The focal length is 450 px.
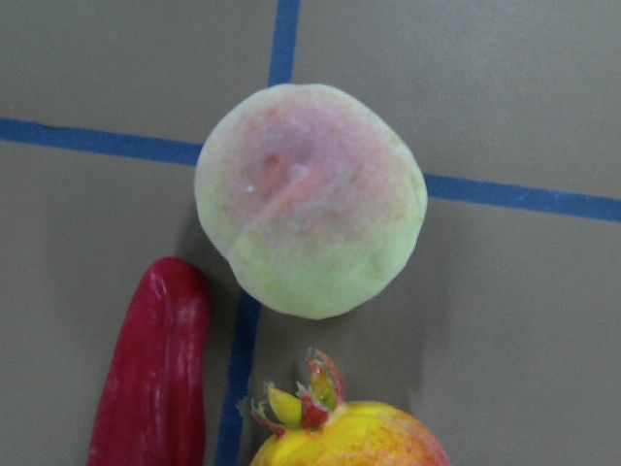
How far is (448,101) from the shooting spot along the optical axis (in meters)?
0.194

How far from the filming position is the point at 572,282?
0.191 meters

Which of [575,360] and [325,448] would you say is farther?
[575,360]

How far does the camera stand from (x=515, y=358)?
190mm

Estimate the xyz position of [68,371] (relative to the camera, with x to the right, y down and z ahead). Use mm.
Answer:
(-104, 60, 191)

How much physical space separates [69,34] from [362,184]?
16.0cm

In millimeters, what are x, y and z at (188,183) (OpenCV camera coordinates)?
(-53, -20, 194)

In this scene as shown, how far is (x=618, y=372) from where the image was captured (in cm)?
19.0

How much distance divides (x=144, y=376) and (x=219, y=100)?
11.6cm

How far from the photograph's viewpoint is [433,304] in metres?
0.191

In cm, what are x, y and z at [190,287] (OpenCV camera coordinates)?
(-4.7, 2.2, 17.7)

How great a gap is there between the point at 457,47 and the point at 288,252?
0.131 meters

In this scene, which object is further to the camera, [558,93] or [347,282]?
[558,93]

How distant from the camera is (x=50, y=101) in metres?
0.196

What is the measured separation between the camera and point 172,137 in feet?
0.638

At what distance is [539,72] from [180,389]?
7.76 inches

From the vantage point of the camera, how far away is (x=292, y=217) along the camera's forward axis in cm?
12.5

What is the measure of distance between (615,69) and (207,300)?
201mm

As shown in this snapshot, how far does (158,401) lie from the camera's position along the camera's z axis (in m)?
0.159

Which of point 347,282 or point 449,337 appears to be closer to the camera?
point 347,282

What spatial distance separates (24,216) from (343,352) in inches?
5.91
